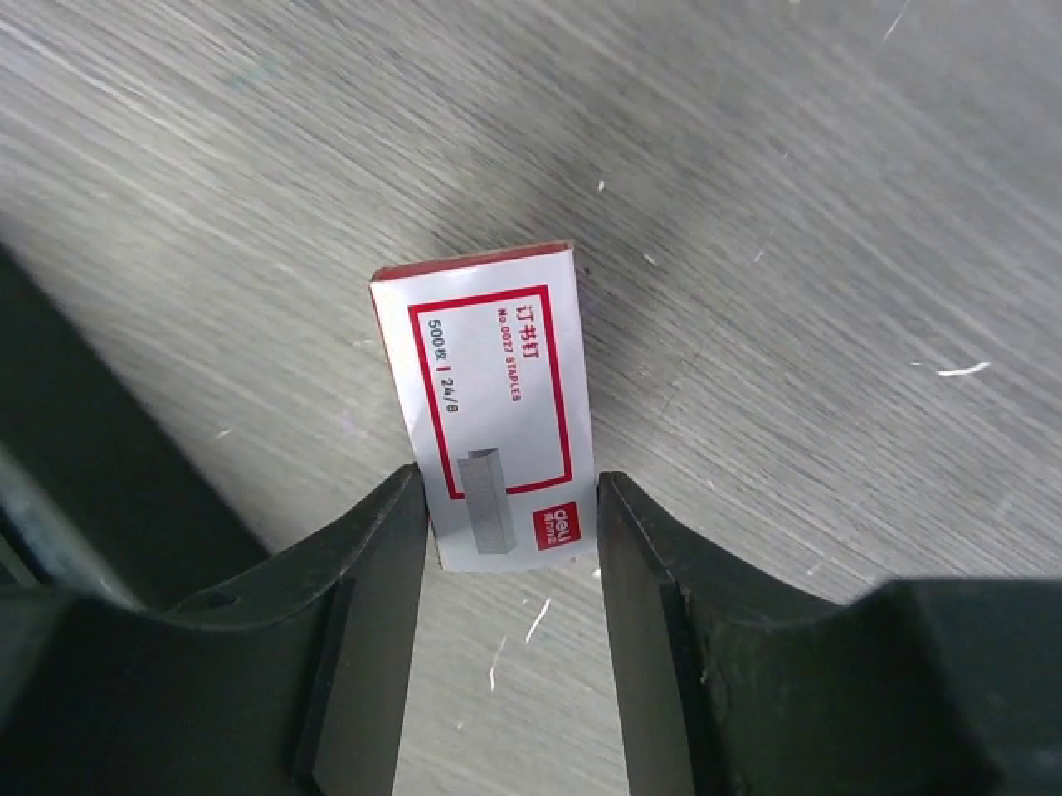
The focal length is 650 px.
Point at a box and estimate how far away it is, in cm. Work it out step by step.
Pixel: (482, 330)
Endpoints: (407, 426), (587, 398)
Size in the image = sqrt((587 - 407)^2 + (426 - 398)^2) = 182 px
Actual size ≈ 3.7 cm
Depth = focal length * actual size / size in the image = 650 * 3.7 / 182 = 13.2 cm
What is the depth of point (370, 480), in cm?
18.2
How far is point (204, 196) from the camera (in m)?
0.16
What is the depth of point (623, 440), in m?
0.18
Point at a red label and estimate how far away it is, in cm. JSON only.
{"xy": [555, 523], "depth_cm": 14.2}
